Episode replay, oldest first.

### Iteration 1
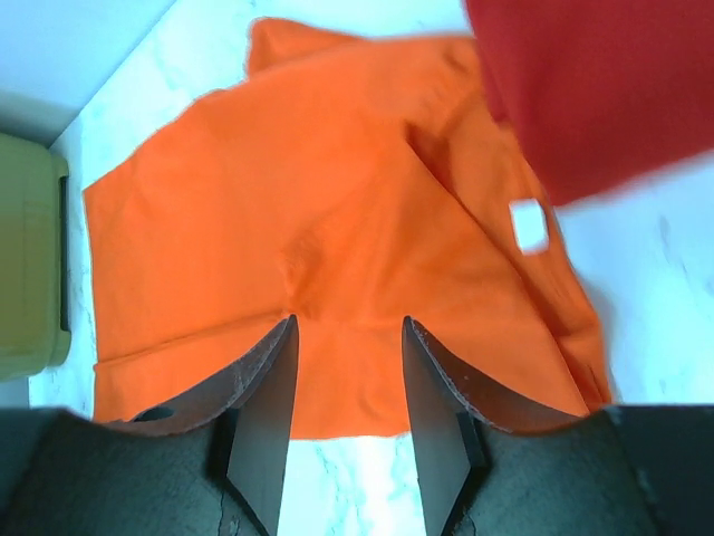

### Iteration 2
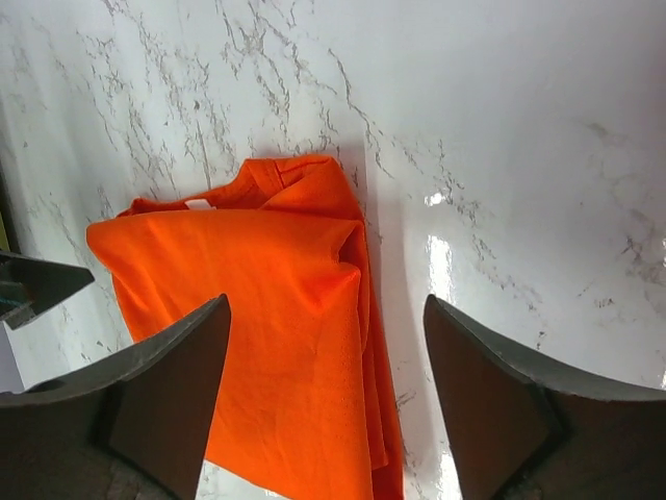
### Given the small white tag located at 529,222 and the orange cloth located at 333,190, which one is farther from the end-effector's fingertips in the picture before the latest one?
orange cloth

